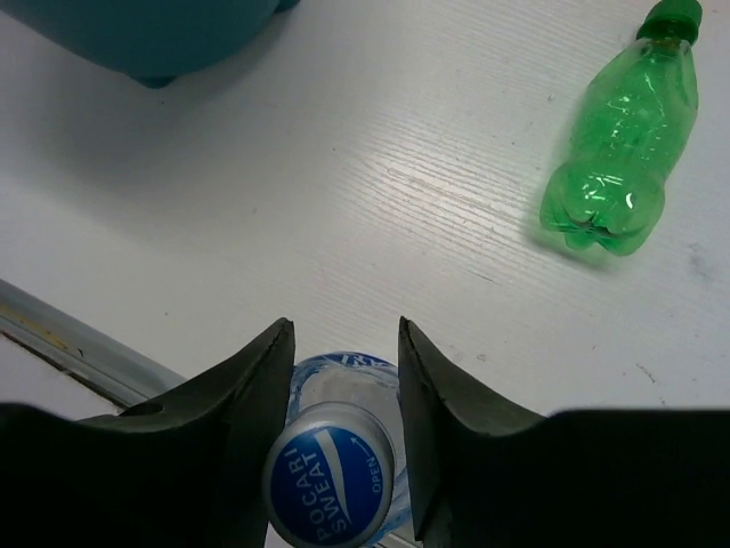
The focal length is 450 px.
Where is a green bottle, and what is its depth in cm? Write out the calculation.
Location: (605, 196)
Opposite edges: (583, 103), (685, 145)
Apparent size = √((685 − 583)² + (145 − 103)²) = 110 px
Physical size ≈ 6.0 cm
Depth = focal length × physical size / apparent size = 450 × 6.0 / 110 = 24.5 cm
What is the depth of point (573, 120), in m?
0.294
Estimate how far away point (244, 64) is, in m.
0.330
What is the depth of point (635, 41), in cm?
27.5
